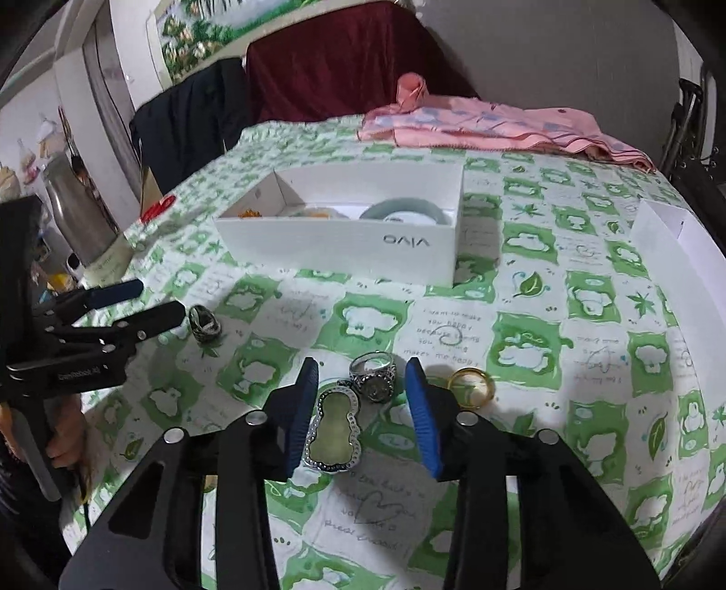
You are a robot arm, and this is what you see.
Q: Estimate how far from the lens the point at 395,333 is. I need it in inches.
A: 6.0 in.
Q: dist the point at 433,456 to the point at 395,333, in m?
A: 0.089 m.
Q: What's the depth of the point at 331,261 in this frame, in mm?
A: 189 mm.
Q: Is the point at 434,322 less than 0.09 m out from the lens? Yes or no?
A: No.
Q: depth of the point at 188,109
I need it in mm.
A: 641 mm.
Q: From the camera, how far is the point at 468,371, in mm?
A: 128 mm.
